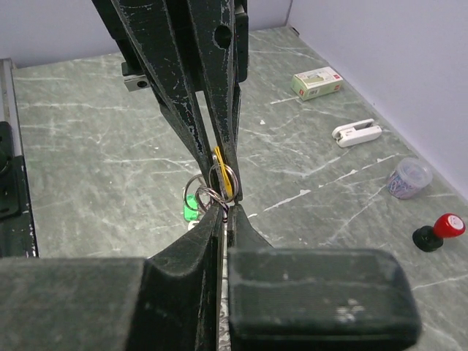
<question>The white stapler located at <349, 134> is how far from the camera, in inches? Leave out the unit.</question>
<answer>23</answer>
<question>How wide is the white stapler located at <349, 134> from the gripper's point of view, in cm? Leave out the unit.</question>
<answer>4</answer>
